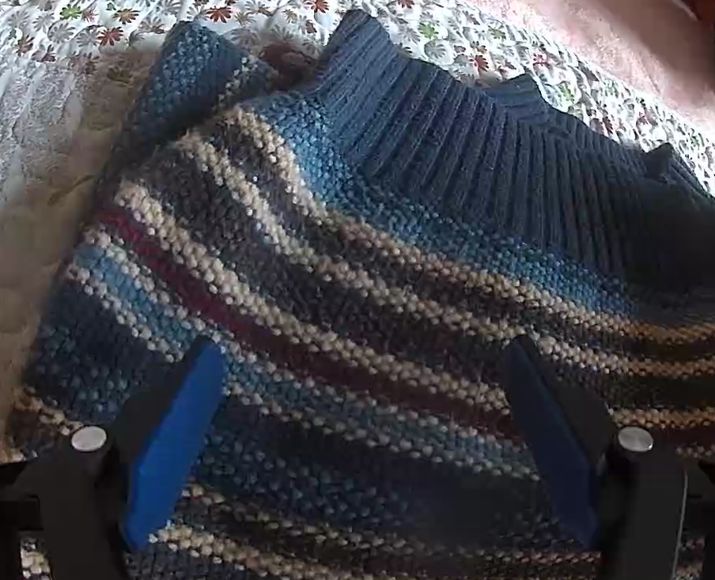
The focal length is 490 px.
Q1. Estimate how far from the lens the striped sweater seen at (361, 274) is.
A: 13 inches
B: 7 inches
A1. B: 7 inches

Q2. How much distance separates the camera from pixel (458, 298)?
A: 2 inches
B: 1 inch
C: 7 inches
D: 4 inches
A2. C: 7 inches

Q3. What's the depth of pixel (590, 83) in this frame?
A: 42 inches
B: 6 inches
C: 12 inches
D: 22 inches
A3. C: 12 inches

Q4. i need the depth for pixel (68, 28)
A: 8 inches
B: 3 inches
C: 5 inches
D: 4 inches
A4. A: 8 inches

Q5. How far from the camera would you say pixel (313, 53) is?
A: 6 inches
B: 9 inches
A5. B: 9 inches

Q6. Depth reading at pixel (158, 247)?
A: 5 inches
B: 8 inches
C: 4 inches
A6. A: 5 inches

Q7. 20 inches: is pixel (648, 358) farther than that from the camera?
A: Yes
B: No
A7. B: No

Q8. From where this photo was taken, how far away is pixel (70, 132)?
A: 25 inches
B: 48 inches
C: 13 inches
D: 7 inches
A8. D: 7 inches

